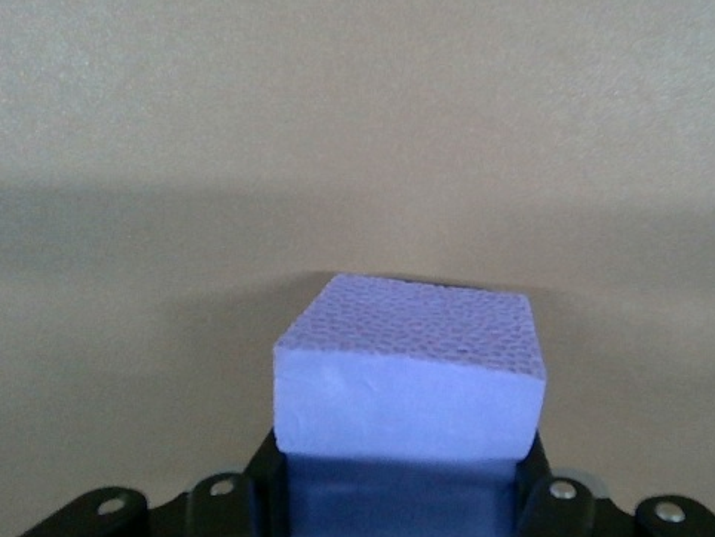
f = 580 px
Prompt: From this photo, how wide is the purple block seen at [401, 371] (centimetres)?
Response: I'd estimate 6.0 cm.

